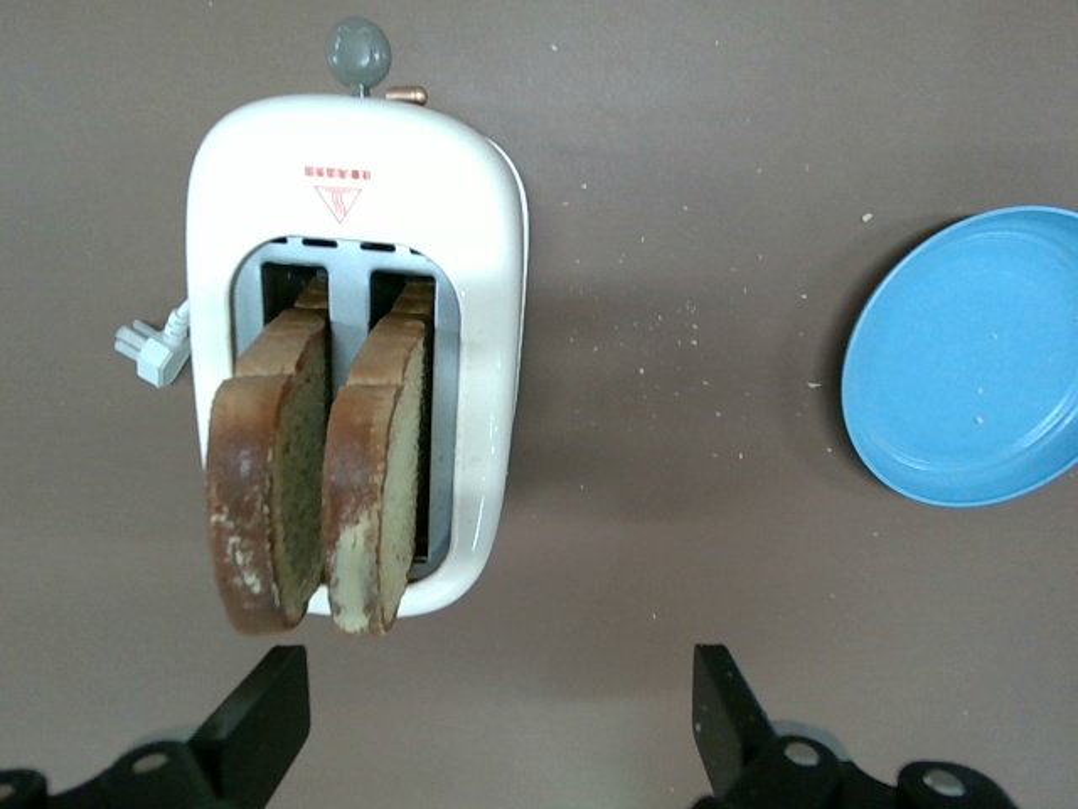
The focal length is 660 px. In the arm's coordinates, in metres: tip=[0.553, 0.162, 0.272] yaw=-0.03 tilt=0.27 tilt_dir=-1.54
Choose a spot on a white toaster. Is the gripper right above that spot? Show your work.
White toaster: at (480, 253)
Spot straight below the gripper: (514, 449)
Offset right in the image: about -0.010 m
Offset up in the image: about 0.086 m
Image right, in the arm's axes = (cos(yaw), sin(yaw)) = (cos(-0.03), sin(-0.03)) = (1.000, -0.030)
Image up, in the arm's axes = (-sin(yaw), cos(yaw)) = (0.030, 1.000)
Move = offset right * image right + offset up * image up = -0.010 * (1.000, -0.030) + 0.086 * (0.030, 1.000) = (-0.007, 0.086) m
New position = tip + move = (0.553, 0.162) + (-0.007, 0.086) = (0.546, 0.248) m
Length of the move = sqrt((-0.007)^2 + 0.086^2) = 0.086 m
Lined up (within 0.02 m)? 0.086 >= 0.02, so no
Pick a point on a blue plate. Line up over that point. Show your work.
Blue plate: at (969, 354)
Spot straight below the gripper: (514, 449)
Offset right in the image: about 0.299 m
Offset up in the image: about -0.005 m (measured parallel to the ground, though from here the point appears above the landing spot)
Image right, in the arm's axes = (cos(yaw), sin(yaw)) = (cos(-0.03), sin(-0.03)) = (1.000, -0.030)
Image up, in the arm's axes = (-sin(yaw), cos(yaw)) = (0.030, 1.000)
Move = offset right * image right + offset up * image up = 0.299 * (1.000, -0.030) + (-0.005) * (0.030, 1.000) = (0.299, -0.014) m
New position = tip + move = (0.553, 0.162) + (0.299, -0.014) = (0.852, 0.148) m
Length of the move = sqrt(0.299^2 + (-0.014)^2) = 0.299 m
Lined up before the move (within 0.02 m)? 0.299 >= 0.02, so no
